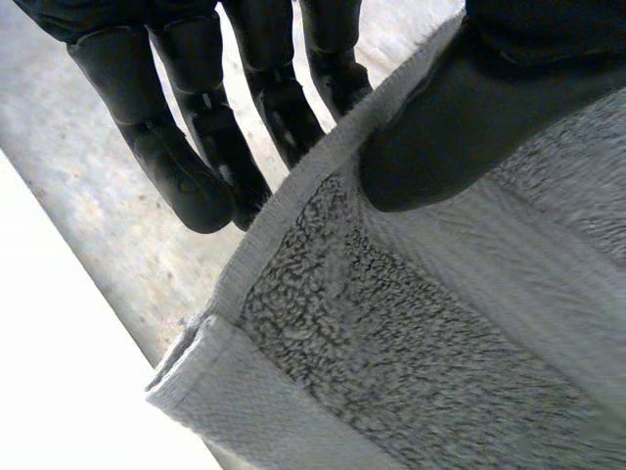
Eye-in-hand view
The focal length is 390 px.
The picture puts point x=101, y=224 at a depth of 63.5 centimetres.
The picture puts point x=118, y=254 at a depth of 62.6 centimetres.
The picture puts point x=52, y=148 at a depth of 66.0 centimetres.
